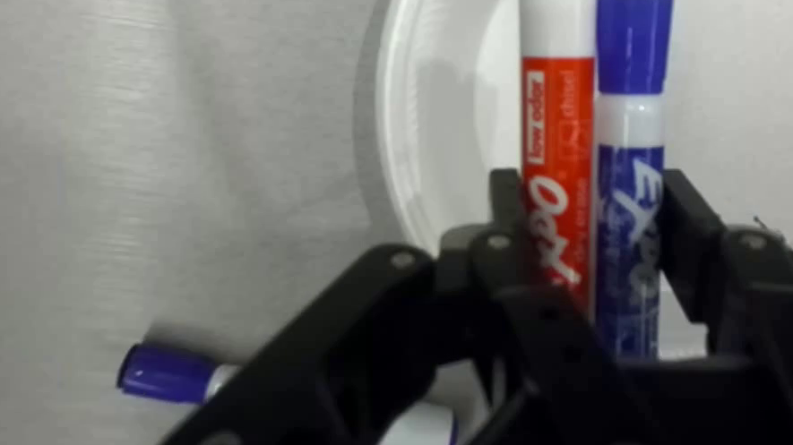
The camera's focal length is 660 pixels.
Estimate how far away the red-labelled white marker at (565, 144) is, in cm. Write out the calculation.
Real span ≈ 1.7 cm
Endpoints: (521, 144), (593, 144)
Span in pixels = 593 - 521 = 72 px
Distance from the camera = focal length * real span / span in pixels = 660 * 1.7 / 72 = 15.6 cm
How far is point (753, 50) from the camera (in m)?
0.251
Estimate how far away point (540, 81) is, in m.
0.155
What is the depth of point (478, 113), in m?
0.246
